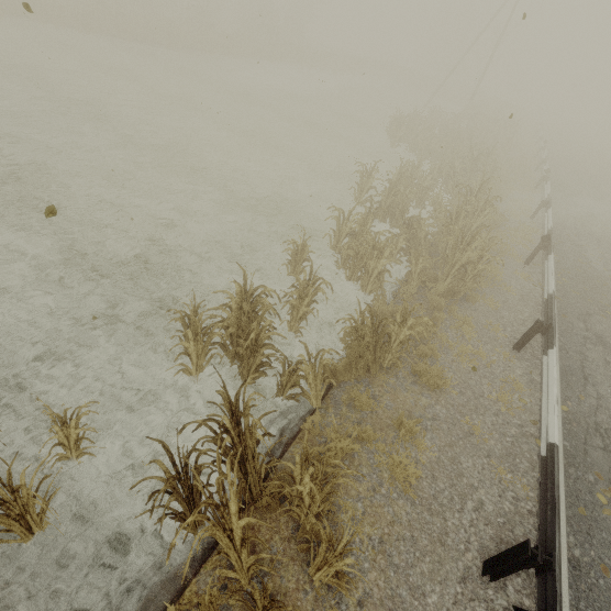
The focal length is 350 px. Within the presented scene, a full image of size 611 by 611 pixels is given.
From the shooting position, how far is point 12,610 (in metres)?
3.70

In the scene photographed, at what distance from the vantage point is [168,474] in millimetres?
3905

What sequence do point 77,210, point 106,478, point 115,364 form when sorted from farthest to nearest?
1. point 77,210
2. point 115,364
3. point 106,478

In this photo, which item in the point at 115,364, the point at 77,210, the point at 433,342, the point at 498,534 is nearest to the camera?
the point at 498,534

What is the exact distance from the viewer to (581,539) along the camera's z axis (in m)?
5.20

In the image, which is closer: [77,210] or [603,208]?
[77,210]

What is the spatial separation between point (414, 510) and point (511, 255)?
32.9 feet

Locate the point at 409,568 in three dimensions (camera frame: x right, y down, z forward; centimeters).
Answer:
(127, 324, 455)

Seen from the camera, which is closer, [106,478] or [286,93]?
[106,478]

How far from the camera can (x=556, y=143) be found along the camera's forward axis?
3281cm

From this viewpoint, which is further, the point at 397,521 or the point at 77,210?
the point at 77,210

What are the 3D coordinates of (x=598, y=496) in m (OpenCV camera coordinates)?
(4.55, 2.95, 5.73)

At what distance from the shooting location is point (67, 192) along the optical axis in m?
9.38

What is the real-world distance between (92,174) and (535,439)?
12989 mm

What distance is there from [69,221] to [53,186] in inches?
74.2

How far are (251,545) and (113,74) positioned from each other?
922 inches

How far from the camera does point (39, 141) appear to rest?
1103 centimetres

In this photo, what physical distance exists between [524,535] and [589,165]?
32835 millimetres

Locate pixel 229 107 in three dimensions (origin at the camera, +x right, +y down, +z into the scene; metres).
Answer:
(-4.36, -11.29, 19.30)

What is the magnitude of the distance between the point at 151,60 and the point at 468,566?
96.3 ft

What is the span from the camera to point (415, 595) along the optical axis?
4363 millimetres

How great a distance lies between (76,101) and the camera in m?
14.3
